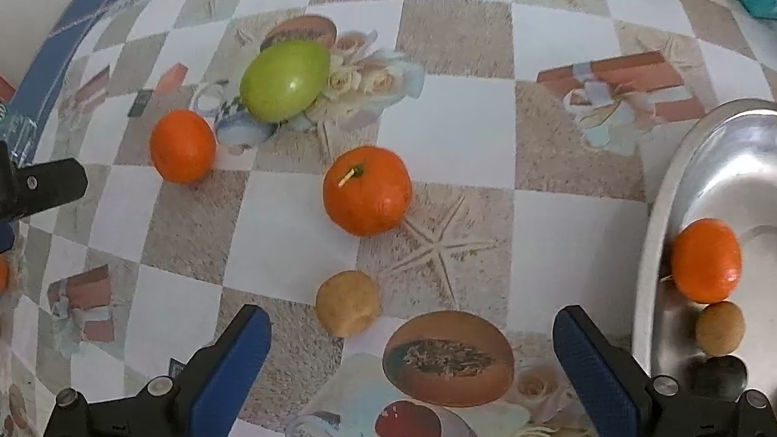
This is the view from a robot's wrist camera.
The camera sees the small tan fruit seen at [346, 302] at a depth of 13.4 cm.
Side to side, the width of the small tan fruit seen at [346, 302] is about 2.7 cm.
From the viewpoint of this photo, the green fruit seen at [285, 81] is 16.4 cm away.
